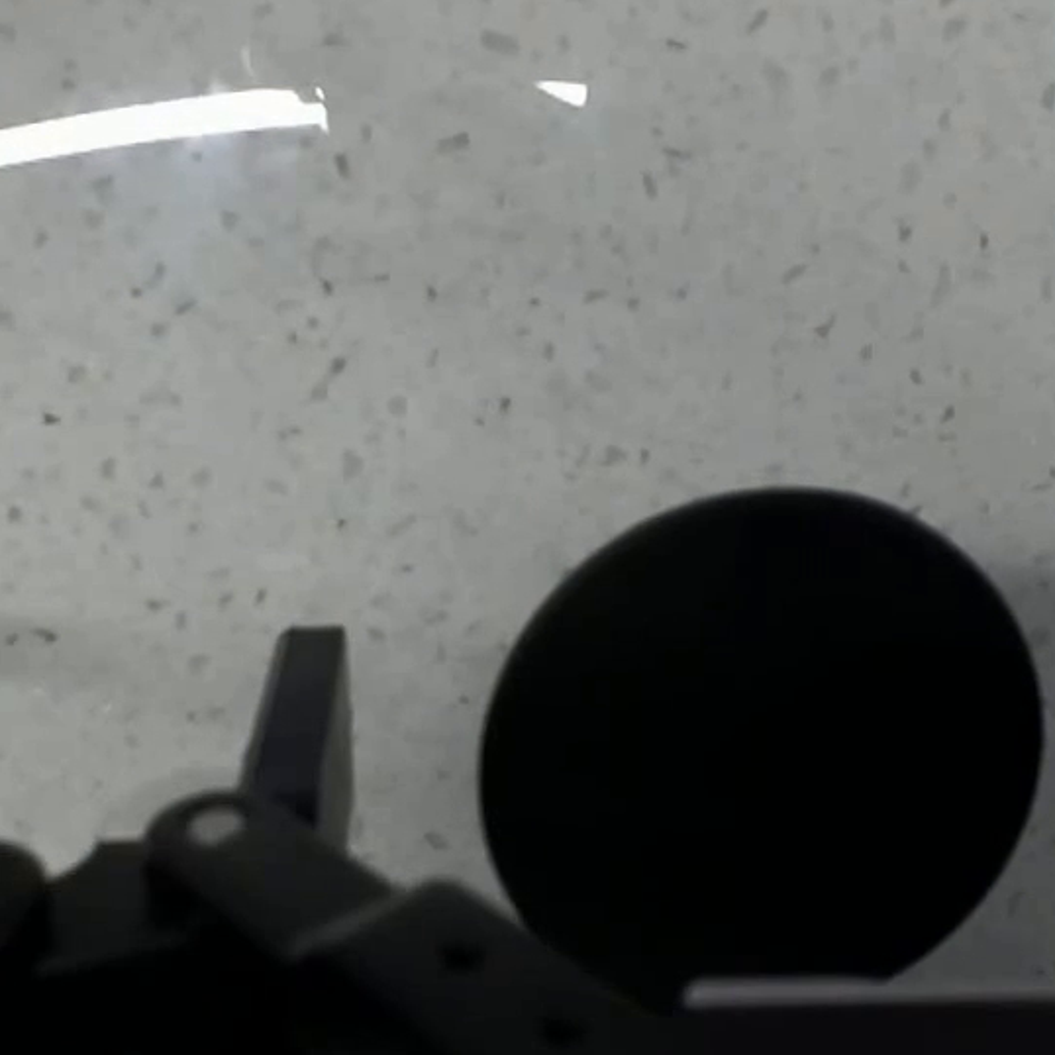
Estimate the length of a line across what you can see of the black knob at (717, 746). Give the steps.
True span ≈ 5.7 cm
Opposite edges: (480, 779), (1041, 702)
Span in pixels = sqrt((1041 - 480)^2 + (779 - 702)^2) = 566 px
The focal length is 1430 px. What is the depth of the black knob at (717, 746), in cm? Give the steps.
Depth = focal length * true span / span in pixels = 1430 * 5.7 / 566 = 14.4 cm
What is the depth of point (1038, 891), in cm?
22.7
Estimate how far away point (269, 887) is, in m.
0.10
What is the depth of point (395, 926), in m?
0.09
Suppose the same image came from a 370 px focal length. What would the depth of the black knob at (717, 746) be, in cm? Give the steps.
Depth = focal length * true span / span in pixels = 370 * 5.7 / 566 = 3.7 cm
